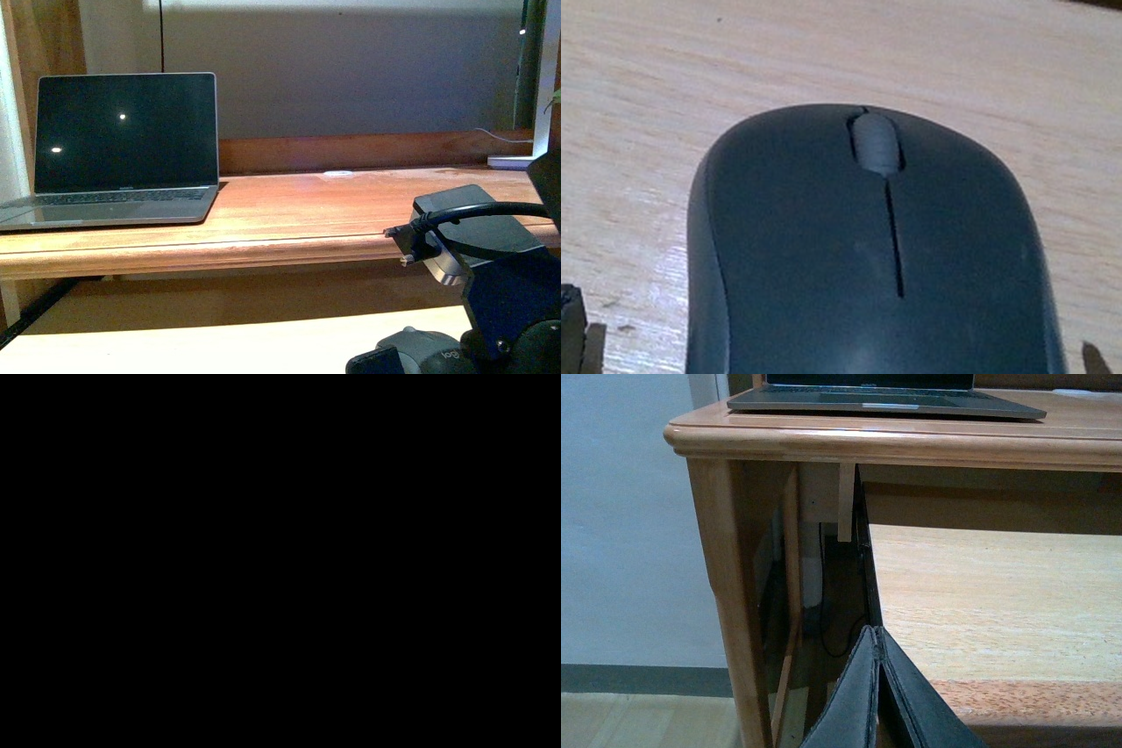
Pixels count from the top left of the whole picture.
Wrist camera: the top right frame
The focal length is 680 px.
Sideways distance, fingertips to the dark grey mouse near x=876, y=323?
right: 0.2 centimeters
